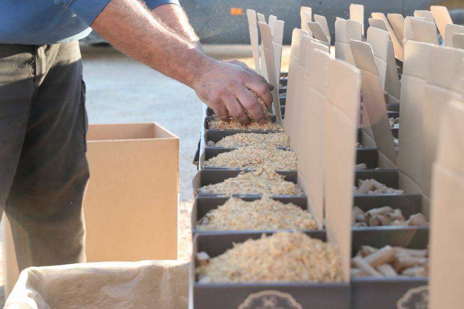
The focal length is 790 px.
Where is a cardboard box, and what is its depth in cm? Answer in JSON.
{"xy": [132, 193], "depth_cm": 220.2}
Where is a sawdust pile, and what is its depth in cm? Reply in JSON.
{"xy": [275, 261], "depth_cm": 119.9}
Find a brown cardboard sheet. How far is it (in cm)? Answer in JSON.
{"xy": [340, 153], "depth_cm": 116.7}
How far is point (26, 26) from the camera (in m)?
1.731
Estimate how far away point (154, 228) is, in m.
2.219
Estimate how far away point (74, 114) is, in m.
2.000
